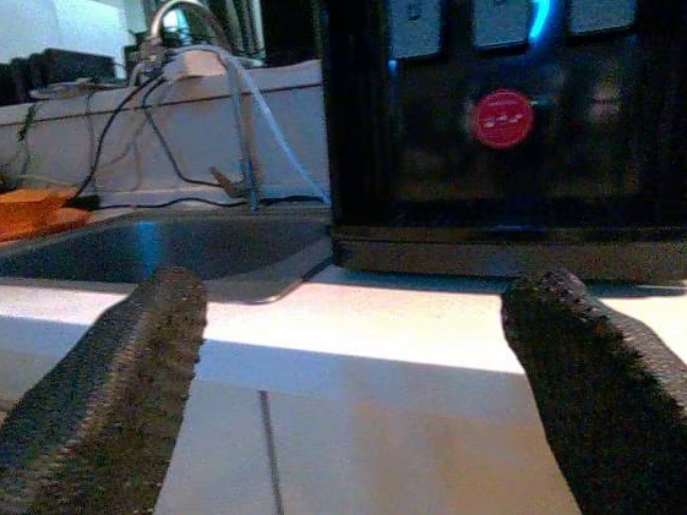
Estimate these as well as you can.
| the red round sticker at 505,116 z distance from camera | 16 inches. |
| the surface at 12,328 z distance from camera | 17 inches. |
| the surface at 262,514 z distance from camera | 15 inches. |
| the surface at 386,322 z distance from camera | 14 inches. |
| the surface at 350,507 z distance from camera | 14 inches. |
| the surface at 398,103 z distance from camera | 17 inches. |
